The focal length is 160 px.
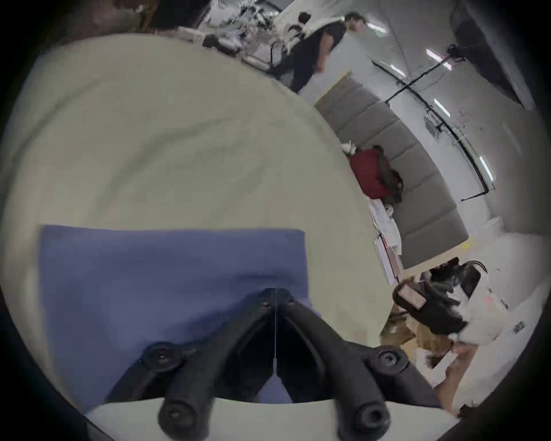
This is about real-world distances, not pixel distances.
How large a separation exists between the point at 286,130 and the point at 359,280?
37.8 centimetres

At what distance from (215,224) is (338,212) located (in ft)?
0.891

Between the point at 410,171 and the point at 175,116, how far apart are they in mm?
829

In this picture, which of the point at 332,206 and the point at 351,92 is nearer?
the point at 332,206

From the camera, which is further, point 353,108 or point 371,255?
point 353,108

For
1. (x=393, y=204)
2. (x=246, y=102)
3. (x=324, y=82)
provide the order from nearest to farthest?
(x=246, y=102) → (x=393, y=204) → (x=324, y=82)

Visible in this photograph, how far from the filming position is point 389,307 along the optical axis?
332 millimetres

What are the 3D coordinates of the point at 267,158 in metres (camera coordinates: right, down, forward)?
(-0.014, -0.101, 0.252)

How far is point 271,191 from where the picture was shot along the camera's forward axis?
0.726 ft

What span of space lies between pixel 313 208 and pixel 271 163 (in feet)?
0.339

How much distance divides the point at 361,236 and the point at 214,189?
355mm

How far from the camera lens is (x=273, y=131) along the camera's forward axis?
1.031 feet

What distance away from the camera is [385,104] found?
577 mm

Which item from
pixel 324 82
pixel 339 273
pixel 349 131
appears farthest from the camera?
pixel 324 82

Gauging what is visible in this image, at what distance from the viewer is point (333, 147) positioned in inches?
23.86

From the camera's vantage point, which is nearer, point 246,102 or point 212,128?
point 212,128

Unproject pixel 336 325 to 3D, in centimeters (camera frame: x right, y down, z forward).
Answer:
(8.6, 14.8, 19.1)

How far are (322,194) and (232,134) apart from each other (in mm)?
206

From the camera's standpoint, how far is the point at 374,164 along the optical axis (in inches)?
22.69

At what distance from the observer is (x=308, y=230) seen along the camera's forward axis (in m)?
0.237

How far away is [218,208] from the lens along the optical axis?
15.1 centimetres

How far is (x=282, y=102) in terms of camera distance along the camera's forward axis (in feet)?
1.616

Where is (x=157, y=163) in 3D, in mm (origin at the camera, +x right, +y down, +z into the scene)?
(-120, -59, 131)
